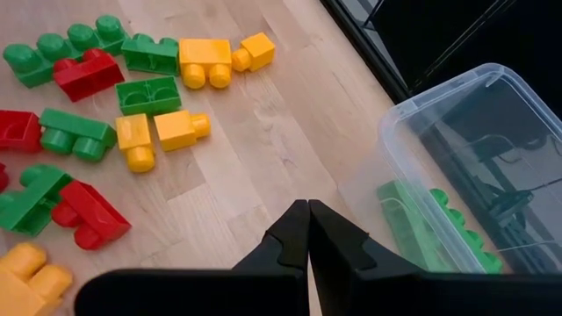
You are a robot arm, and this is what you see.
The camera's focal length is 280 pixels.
Input: How much length does the smaller yellow block located at (182, 126) have?
Output: 2.2 inches
Input: The smaller yellow block located at (182, 126) less wide than 4 inches? Yes or no?
Output: Yes
